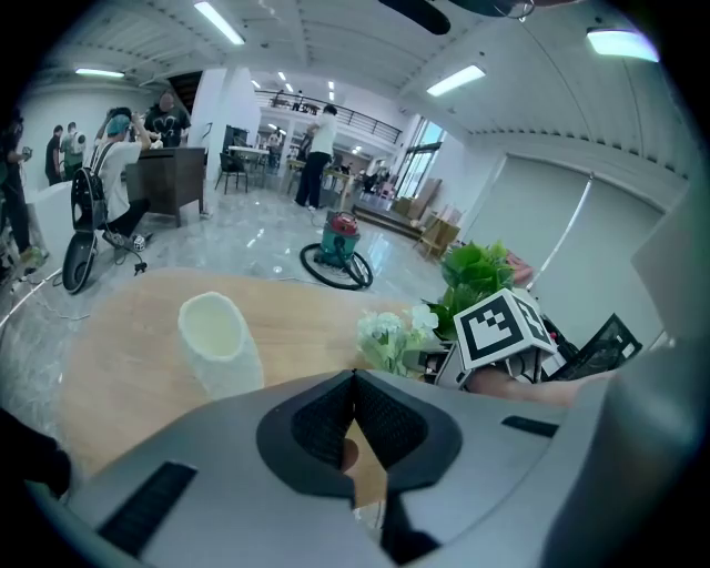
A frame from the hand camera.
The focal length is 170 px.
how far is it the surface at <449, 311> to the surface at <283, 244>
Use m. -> 1.57 m
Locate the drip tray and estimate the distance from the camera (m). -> not visible
